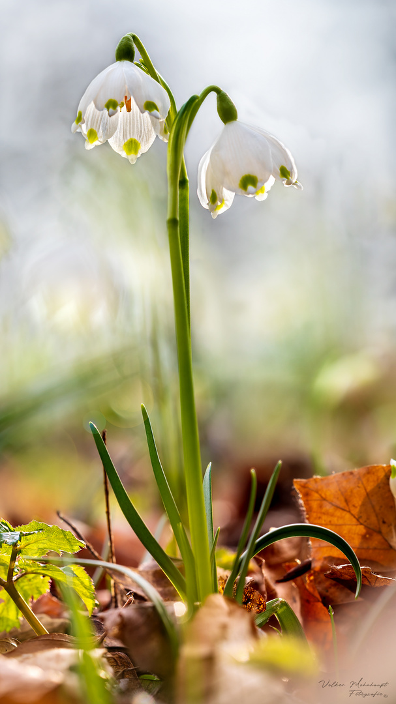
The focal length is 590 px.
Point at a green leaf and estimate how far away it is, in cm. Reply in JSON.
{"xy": [170, 509], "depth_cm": 14.9}
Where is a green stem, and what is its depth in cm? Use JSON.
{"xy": [184, 334], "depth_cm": 14.3}
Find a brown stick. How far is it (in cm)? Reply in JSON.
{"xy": [80, 536], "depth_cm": 19.2}
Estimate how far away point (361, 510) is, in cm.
18.6
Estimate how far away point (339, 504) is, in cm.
18.8
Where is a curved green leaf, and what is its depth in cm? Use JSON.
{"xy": [256, 530], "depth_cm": 14.2}
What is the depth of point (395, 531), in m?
0.182
